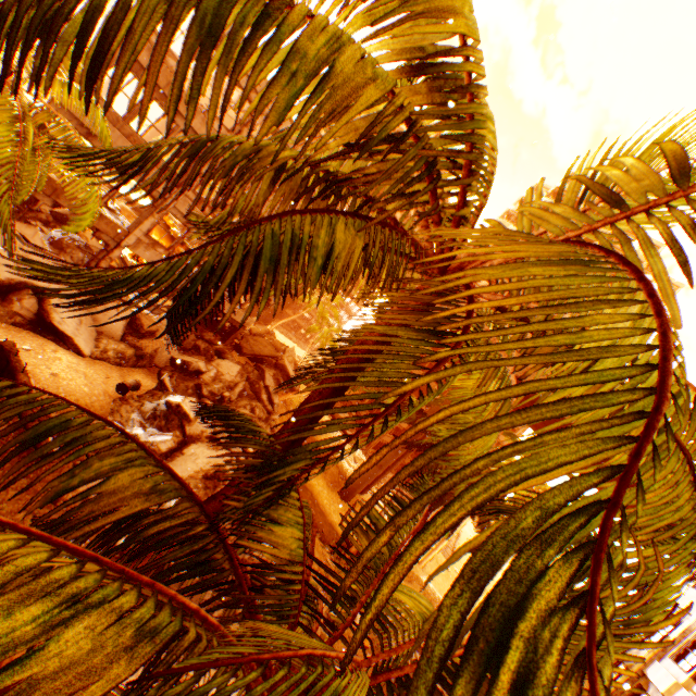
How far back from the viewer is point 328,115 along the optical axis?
2.15m

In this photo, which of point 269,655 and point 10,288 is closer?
point 269,655

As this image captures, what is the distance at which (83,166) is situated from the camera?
4.05 m

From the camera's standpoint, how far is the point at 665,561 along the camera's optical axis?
2.56m

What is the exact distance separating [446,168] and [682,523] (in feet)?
11.0

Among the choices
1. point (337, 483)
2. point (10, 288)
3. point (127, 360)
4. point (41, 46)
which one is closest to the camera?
point (41, 46)

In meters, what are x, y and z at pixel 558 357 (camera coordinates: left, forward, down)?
(-0.78, 1.29, 0.03)

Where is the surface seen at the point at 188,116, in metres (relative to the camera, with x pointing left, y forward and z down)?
(0.99, 2.16, -1.43)

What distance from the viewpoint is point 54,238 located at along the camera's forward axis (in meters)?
14.8

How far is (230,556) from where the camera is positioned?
2.10 metres

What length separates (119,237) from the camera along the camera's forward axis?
1595 cm

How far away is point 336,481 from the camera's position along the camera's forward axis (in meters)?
32.9

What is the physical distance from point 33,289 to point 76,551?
15.8m

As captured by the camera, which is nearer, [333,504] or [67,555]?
[67,555]

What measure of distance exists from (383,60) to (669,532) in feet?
14.1

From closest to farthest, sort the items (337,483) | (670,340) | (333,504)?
(670,340)
(333,504)
(337,483)

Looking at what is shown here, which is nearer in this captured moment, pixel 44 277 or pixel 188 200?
pixel 44 277

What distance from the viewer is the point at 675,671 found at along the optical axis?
12.6 meters

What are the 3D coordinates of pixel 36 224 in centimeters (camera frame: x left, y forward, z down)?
(1463, 1634, -580)

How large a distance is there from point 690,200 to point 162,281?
11.1 ft

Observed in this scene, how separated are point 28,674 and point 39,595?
0.20 m

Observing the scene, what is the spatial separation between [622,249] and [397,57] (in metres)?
2.37

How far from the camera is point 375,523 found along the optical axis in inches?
104
